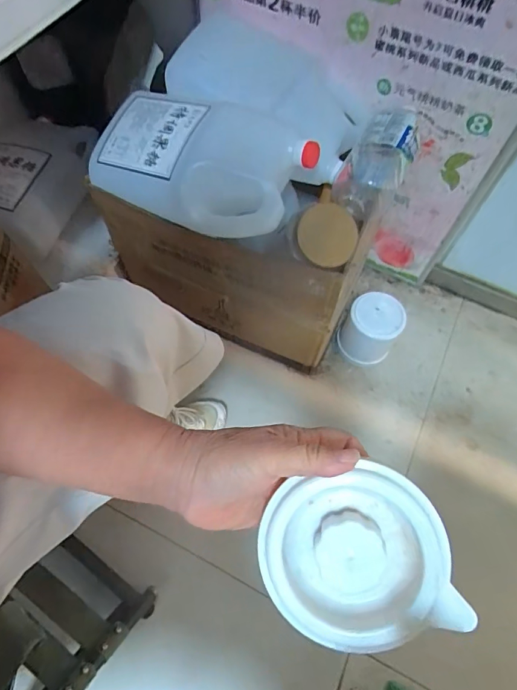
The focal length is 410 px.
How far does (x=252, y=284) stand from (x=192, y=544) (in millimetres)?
471

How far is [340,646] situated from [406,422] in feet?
2.20

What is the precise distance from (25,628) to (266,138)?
63.3 centimetres

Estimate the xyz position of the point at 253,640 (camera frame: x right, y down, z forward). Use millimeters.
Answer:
(-8, 486, 682)

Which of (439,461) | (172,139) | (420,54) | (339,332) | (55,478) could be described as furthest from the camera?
(339,332)

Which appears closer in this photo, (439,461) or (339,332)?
(439,461)

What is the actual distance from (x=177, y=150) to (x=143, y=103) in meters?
0.14

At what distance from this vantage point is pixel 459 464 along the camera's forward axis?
0.84 metres

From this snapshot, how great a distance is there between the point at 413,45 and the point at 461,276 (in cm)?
51.1

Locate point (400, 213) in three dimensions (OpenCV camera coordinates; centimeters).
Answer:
(30.5, -28.2, 88.8)

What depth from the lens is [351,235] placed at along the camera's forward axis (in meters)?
0.58

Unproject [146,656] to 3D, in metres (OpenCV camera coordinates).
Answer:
(-0.184, 0.511, 0.680)

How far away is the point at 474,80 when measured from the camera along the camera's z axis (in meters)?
0.64

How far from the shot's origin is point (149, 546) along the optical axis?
2.388 feet

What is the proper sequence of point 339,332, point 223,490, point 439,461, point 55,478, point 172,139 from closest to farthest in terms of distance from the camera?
point 223,490
point 55,478
point 172,139
point 439,461
point 339,332

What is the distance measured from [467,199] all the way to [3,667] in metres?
0.95

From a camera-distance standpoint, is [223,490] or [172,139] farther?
[172,139]

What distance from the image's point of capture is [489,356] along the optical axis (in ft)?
3.07

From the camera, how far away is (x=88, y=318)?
35.7cm

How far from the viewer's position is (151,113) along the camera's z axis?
2.081ft

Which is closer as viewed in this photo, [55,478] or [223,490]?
[223,490]

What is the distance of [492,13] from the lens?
22.84 inches

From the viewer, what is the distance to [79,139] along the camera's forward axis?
0.91 metres
